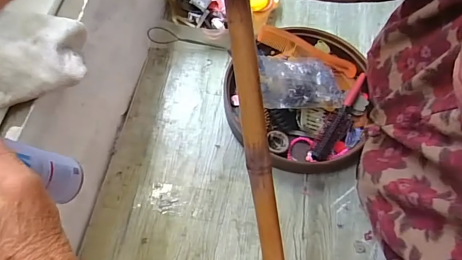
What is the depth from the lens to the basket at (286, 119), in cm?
66.0
